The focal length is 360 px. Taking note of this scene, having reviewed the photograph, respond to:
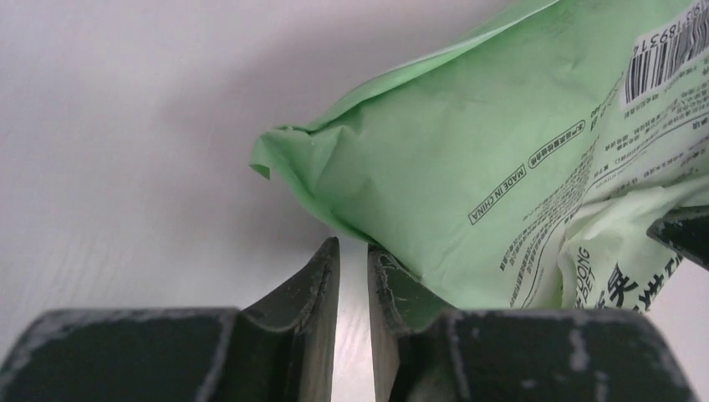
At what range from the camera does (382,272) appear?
0.337 ft

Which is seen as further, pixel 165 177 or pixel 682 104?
pixel 682 104

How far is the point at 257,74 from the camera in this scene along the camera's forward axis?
0.132 m

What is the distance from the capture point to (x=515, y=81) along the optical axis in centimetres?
13.7

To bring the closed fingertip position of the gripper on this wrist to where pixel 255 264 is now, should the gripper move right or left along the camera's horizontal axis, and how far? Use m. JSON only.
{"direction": "left", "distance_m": 0.038}

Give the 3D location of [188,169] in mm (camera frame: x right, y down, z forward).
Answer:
(-60, -12, 127)

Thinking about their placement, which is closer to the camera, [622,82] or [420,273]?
[420,273]

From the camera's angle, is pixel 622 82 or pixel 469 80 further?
pixel 622 82

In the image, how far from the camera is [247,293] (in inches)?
5.51

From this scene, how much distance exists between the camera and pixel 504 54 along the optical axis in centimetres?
13.8

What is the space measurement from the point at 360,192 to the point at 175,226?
67 mm

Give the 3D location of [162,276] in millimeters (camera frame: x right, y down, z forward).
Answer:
(-70, 27, 128)

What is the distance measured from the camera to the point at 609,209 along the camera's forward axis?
0.191m

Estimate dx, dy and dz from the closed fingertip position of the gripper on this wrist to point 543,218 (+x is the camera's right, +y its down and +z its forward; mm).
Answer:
(86, -11, 12)

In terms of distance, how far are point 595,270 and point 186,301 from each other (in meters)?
0.202

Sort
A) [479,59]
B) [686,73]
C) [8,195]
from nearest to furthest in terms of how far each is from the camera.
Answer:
1. [8,195]
2. [479,59]
3. [686,73]

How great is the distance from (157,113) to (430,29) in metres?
0.115

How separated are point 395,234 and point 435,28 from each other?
0.094 m

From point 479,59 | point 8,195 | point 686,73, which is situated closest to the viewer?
point 8,195

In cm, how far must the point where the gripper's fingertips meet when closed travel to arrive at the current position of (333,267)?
3.6

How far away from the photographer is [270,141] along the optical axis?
117mm

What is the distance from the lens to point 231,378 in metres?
0.033

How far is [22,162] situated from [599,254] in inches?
9.97

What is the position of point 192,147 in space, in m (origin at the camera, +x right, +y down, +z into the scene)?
(-0.058, -0.019, 0.127)

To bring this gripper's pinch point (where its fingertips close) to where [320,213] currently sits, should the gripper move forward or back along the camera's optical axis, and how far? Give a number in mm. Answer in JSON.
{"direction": "back", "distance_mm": 22}

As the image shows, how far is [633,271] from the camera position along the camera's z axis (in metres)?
0.204

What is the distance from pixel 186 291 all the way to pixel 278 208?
45 mm
